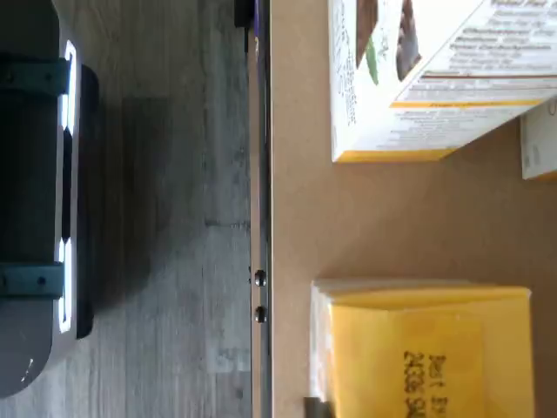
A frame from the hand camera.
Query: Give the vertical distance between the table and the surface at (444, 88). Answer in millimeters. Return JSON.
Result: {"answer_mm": 110}
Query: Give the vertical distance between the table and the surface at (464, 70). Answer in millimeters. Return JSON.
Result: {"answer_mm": 124}
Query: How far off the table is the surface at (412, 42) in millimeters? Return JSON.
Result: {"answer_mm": 127}
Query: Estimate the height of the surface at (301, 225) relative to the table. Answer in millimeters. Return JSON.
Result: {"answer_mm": 0}
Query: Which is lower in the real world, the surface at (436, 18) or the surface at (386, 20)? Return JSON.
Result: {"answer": "surface at (386, 20)"}
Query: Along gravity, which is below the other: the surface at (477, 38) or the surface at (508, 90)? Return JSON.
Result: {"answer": "surface at (508, 90)"}
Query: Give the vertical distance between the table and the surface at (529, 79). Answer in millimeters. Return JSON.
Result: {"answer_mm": 117}
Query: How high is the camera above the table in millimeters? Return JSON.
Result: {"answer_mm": 249}
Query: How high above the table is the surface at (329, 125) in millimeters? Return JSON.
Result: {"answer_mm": 0}
